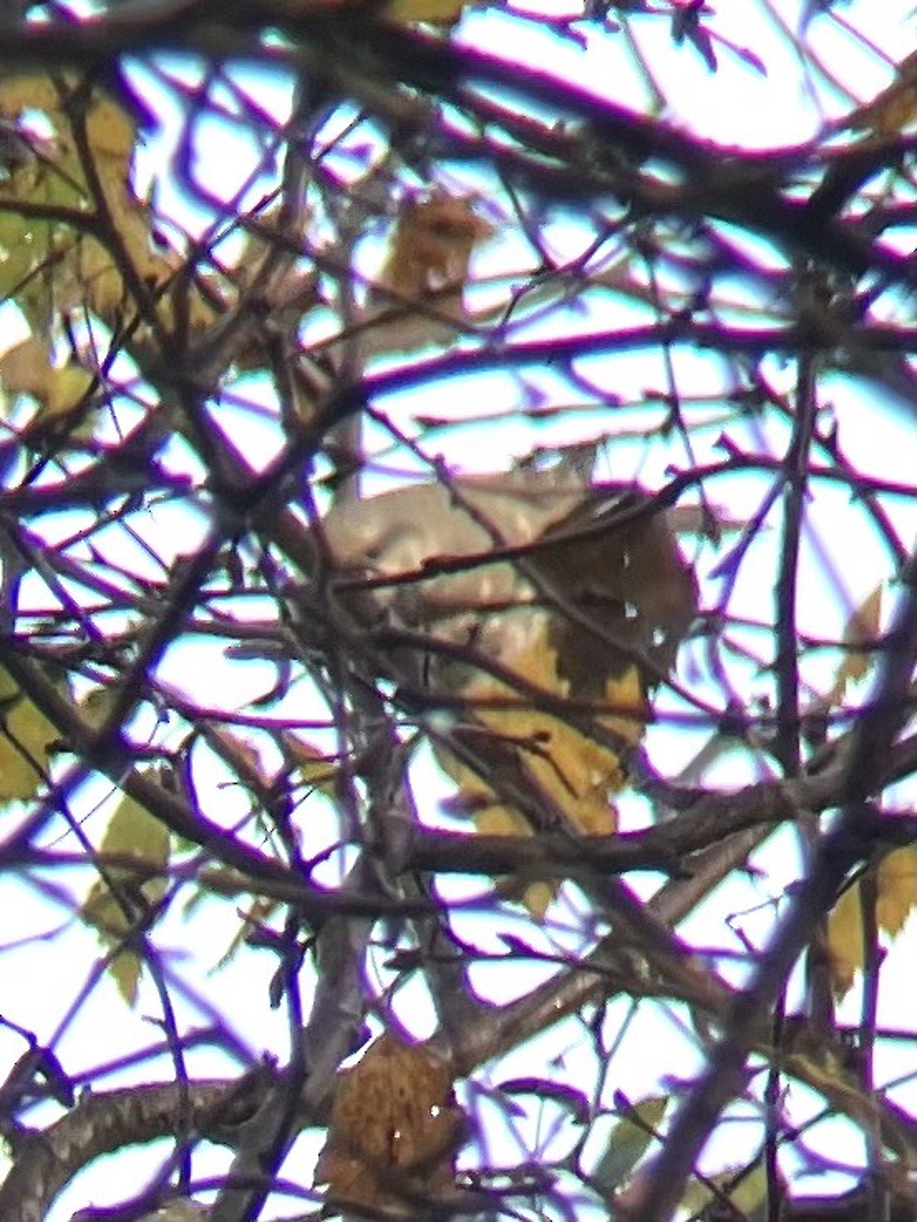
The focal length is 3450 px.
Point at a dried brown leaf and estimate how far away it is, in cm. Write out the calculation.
Pixel: (392, 1128)
Opposite edges: (372, 1207), (413, 1045)
Span in pixels = √((413 - 372)² + (1207 - 1045)²) = 167 px
Actual span ≈ 4.0 cm
Distance = focal length · actual span / span in pixels = 3450 · 4.0 / 167 = 82.6 cm
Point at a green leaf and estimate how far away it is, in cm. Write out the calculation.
Pixel: (128, 887)
Opposite edges: (125, 1000), (138, 803)
Span in pixels = √((138 - 125)² + (1000 - 803)²) = 197 px
Actual span ≈ 5.5 cm
Distance = focal length · actual span / span in pixels = 3450 · 5.5 / 197 = 96.3 cm
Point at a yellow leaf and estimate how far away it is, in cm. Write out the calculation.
Pixel: (548, 751)
Opposite edges: (528, 904), (554, 649)
Span in pixels = √((554 - 528)² + (904 - 649)²) = 256 px
Actual span ≈ 6.7 cm
Distance = focal length · actual span / span in pixels = 3450 · 6.7 / 256 = 90.3 cm
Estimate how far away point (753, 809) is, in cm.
83.7
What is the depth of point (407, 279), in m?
0.89
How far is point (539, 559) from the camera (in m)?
0.85
